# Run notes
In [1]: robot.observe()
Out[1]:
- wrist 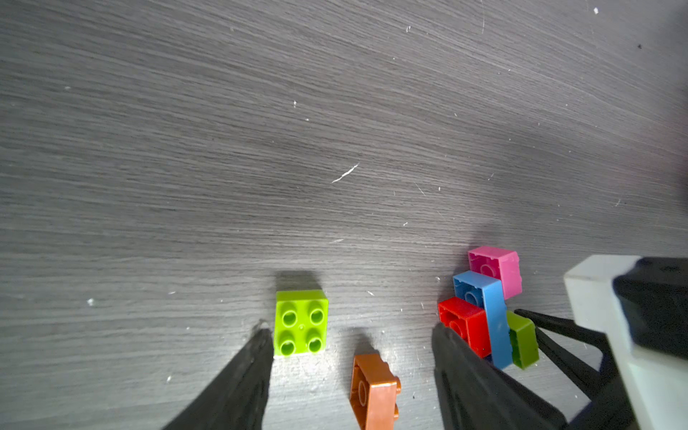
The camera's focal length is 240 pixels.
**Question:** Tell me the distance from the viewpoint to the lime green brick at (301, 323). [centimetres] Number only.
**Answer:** 14.0

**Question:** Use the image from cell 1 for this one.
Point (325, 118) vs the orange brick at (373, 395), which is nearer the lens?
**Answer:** orange brick at (373, 395)

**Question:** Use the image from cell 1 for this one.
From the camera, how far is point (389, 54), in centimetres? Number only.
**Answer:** 19.0

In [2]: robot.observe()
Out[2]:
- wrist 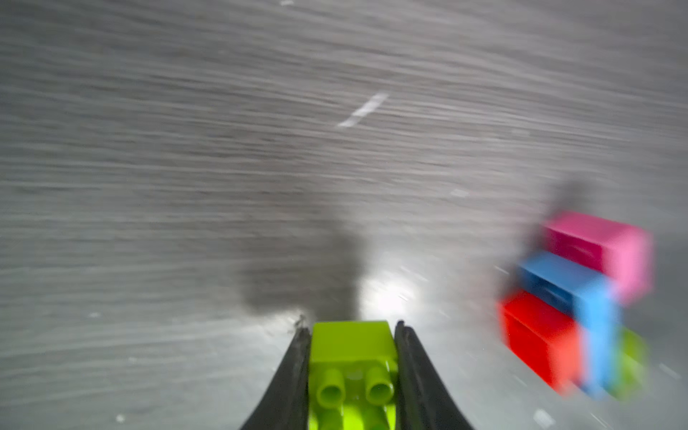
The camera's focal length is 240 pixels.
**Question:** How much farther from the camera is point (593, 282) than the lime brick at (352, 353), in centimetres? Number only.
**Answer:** 3.7

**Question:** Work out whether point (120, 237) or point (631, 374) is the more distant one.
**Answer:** point (631, 374)

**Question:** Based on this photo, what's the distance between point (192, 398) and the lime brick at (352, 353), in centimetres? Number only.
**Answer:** 8.4

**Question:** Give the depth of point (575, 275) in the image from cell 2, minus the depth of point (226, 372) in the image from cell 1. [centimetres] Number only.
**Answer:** 5.0

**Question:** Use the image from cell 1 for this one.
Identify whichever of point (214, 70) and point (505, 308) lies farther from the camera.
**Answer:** point (505, 308)

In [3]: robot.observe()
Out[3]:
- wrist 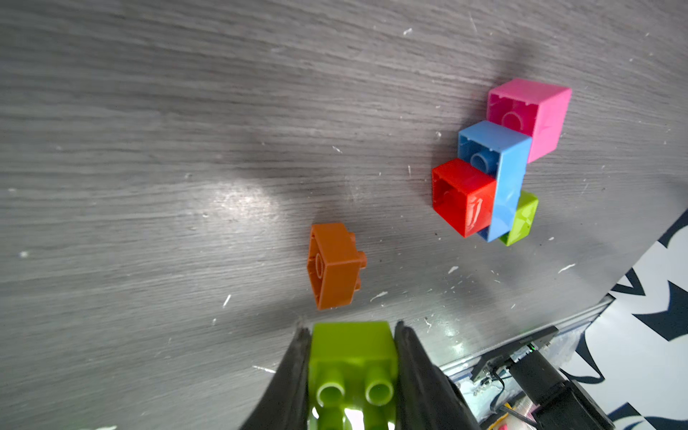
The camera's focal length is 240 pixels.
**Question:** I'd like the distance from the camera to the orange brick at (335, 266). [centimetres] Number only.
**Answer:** 11.2

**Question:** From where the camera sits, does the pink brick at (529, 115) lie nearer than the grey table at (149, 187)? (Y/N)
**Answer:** N

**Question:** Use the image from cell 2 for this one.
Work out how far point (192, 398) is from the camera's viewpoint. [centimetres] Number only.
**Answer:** 10.7

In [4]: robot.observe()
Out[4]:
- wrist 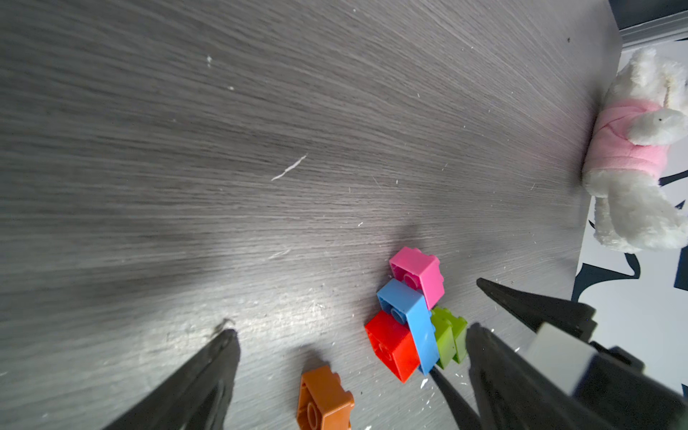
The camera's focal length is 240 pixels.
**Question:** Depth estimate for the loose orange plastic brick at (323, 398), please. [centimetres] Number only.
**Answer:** 14.0

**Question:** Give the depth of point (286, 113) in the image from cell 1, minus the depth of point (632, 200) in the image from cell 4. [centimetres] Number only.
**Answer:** -19.2

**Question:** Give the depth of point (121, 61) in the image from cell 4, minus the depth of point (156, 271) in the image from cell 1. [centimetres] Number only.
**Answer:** -4.7

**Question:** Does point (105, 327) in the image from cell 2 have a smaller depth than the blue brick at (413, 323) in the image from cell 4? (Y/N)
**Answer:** Y

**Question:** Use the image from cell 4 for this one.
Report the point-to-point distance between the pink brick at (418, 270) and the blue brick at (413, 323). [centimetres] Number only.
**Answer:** 3.3

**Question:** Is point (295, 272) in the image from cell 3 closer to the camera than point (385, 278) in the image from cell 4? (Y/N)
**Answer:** Y

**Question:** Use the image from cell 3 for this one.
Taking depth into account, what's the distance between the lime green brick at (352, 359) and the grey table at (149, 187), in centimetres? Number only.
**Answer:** 10.0

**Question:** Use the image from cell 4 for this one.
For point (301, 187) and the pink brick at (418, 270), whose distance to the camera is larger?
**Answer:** pink brick at (418, 270)

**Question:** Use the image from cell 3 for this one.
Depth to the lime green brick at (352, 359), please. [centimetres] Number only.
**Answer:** 7.8

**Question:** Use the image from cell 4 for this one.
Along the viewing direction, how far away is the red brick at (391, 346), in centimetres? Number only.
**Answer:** 15.7

